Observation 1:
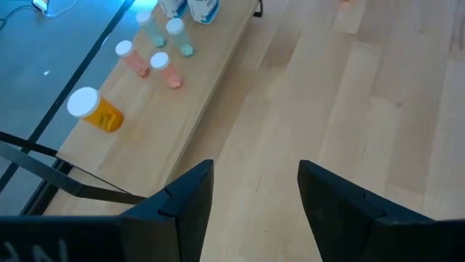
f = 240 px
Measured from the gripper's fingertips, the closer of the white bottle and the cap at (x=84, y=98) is the cap.
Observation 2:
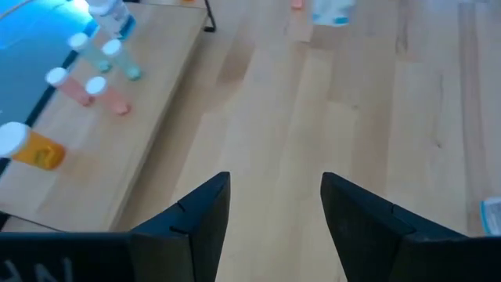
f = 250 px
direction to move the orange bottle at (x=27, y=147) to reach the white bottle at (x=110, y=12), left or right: right
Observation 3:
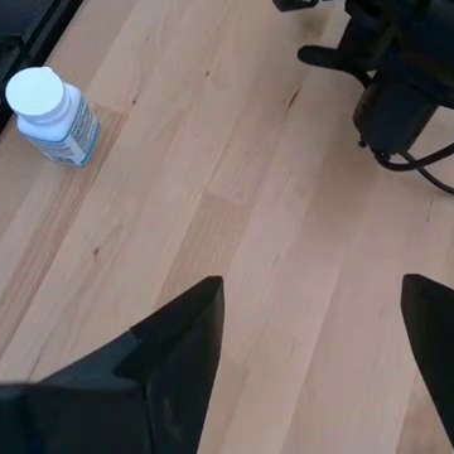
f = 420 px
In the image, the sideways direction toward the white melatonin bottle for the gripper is left.
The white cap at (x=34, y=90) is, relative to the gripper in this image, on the left.
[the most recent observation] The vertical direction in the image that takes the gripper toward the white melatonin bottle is up.
